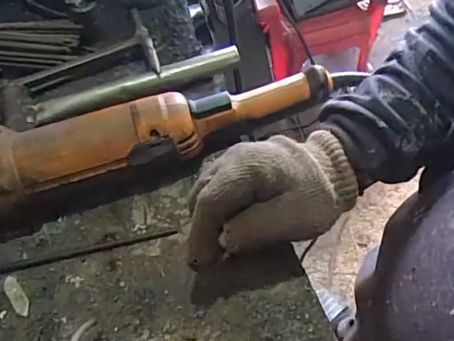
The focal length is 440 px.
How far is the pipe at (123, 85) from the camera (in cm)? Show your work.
Endpoints: (33, 117), (240, 56)
Physical size ≈ 21.9 cm
Apparent size = √((240 − 33)² + (117 − 56)²) = 216 px
Depth = focal length × physical size / apparent size = 440 × 21.9 / 216 = 44.6 cm
